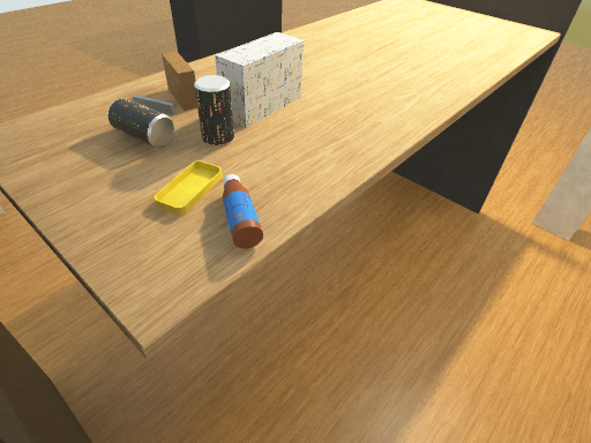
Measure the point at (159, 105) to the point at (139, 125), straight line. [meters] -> 0.148
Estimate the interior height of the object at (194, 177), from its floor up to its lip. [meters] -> 0.015
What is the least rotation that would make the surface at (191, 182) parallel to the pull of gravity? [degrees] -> 89
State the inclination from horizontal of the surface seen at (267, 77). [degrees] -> 90
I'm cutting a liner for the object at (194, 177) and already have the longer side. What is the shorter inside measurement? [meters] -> 0.056
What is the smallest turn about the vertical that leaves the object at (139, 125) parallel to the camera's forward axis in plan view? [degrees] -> 59
